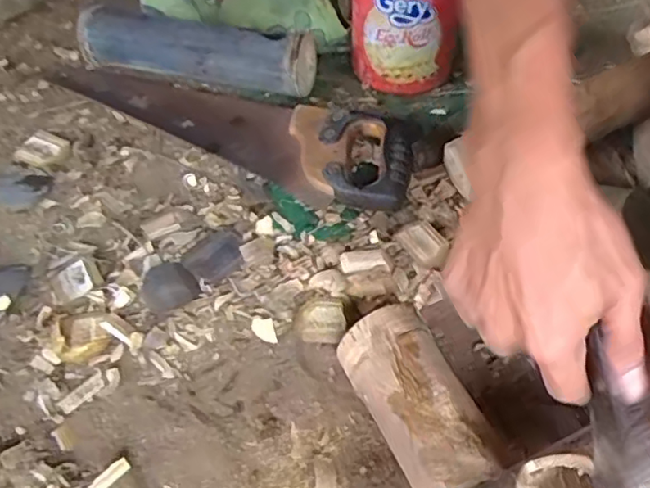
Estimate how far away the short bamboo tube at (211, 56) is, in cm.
72.7
